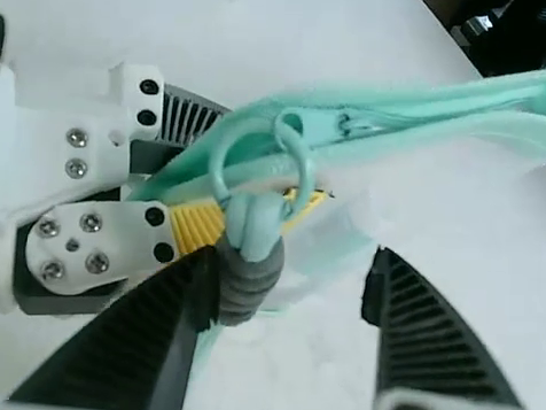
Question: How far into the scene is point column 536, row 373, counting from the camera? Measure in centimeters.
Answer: Approx. 38.6 centimeters.

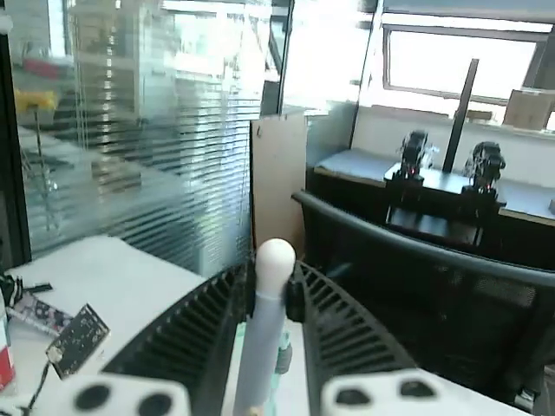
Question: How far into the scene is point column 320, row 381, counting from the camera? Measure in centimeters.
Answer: Approx. 8.1 centimeters.

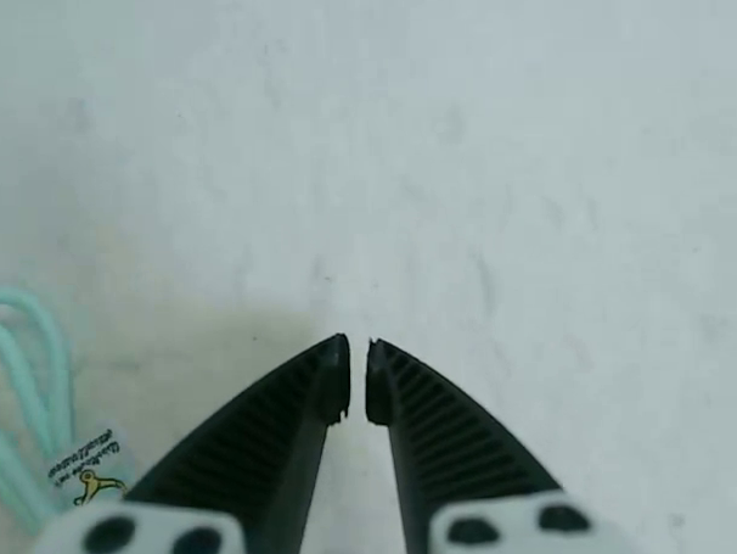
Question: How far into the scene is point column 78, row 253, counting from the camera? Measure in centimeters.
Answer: Approx. 18.8 centimeters.

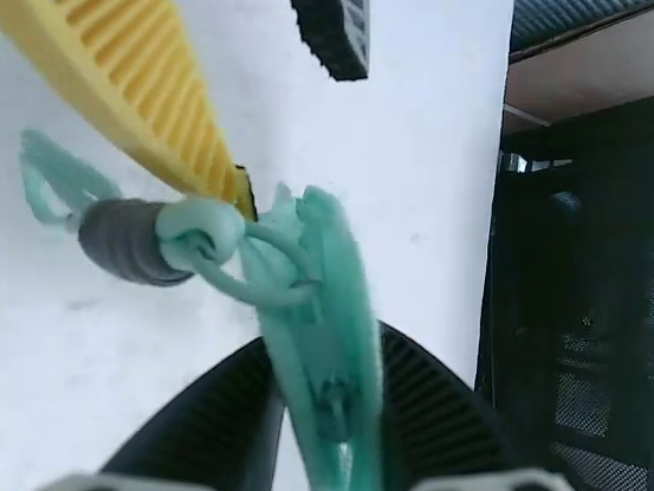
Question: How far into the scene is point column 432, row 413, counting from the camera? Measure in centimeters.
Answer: Approx. 10.0 centimeters.

